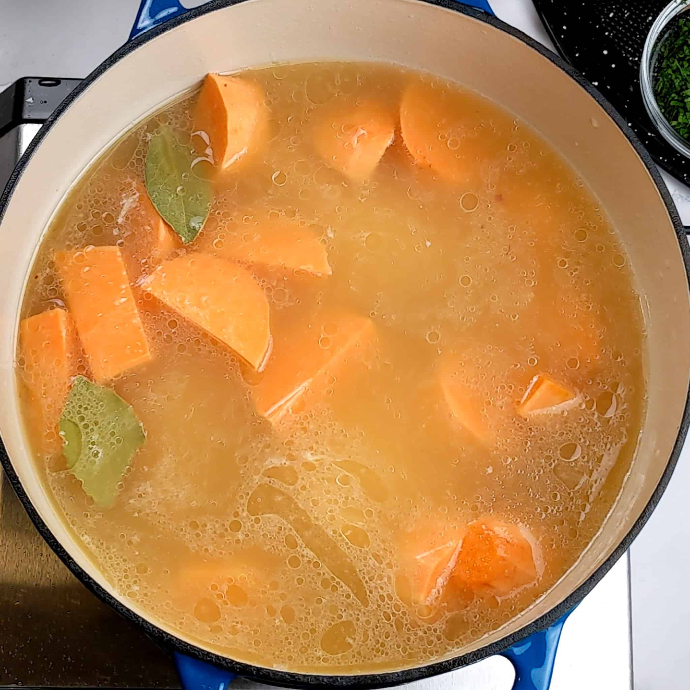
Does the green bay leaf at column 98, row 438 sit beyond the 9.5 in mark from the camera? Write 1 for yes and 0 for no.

1

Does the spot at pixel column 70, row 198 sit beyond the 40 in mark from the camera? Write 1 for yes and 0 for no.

0

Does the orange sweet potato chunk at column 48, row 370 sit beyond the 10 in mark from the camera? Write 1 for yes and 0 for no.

1

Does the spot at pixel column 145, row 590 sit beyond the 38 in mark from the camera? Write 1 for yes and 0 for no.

0

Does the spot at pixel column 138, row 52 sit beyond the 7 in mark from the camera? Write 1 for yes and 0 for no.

1

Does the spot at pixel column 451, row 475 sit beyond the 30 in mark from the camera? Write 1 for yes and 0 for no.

0

